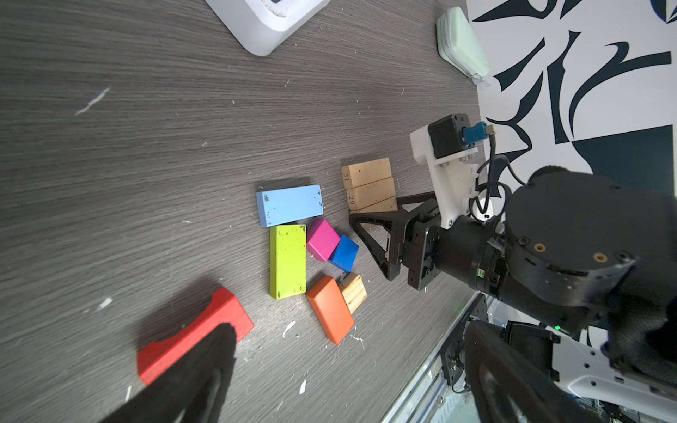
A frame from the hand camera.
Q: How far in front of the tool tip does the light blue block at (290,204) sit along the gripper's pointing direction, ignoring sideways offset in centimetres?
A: Looks like 13.0 cm.
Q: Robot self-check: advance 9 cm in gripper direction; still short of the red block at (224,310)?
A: no
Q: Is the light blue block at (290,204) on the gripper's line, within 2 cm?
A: no
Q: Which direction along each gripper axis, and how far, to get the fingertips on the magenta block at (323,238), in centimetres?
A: It's 2.1 cm left, 5.0 cm down and 13.6 cm forward.
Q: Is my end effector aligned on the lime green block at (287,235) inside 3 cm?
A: no
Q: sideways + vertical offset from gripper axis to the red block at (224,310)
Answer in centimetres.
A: The in-plane displacement from the gripper axis to the red block at (224,310) amounts to 8.2 cm left and 4.7 cm down.
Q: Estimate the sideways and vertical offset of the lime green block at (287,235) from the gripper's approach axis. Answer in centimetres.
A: You'd move 5.0 cm left and 3.2 cm down.
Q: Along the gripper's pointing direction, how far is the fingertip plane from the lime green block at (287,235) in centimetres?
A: 11.6 cm.
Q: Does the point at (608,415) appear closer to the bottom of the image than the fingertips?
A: Yes.
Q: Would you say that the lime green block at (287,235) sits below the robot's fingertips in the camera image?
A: No.
